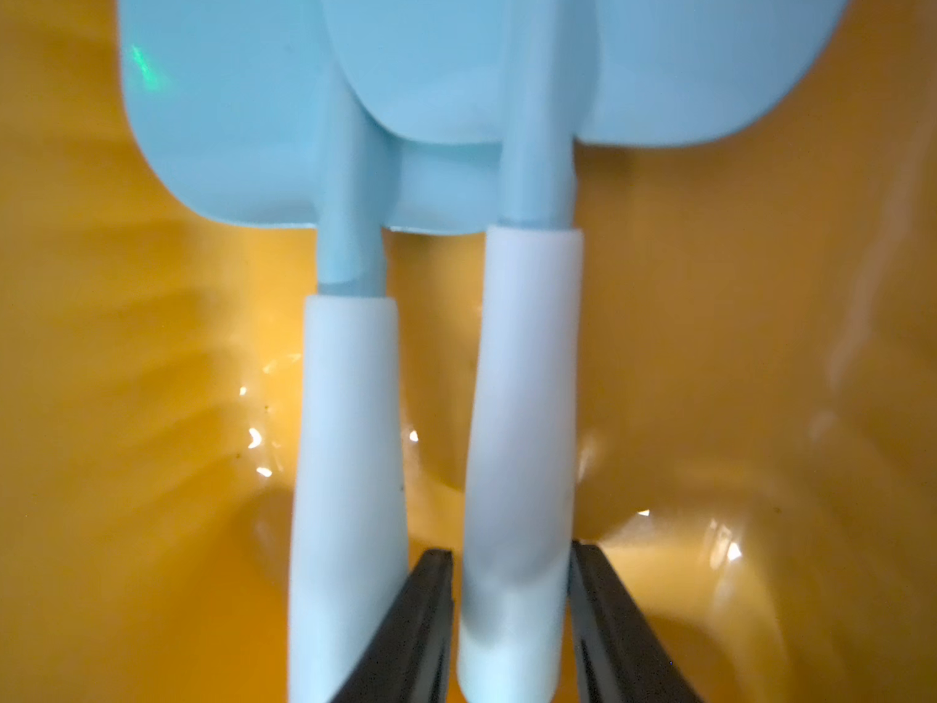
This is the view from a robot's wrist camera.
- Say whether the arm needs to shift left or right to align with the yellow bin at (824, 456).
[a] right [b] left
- a
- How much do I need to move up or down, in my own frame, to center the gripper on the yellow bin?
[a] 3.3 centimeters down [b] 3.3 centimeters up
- b
